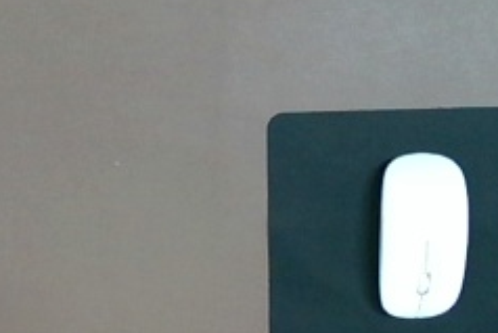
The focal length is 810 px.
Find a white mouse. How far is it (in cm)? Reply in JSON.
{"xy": [423, 212], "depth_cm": 54.0}
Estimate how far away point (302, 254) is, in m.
0.554
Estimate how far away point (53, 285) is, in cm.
55.1
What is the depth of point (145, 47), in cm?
53.1
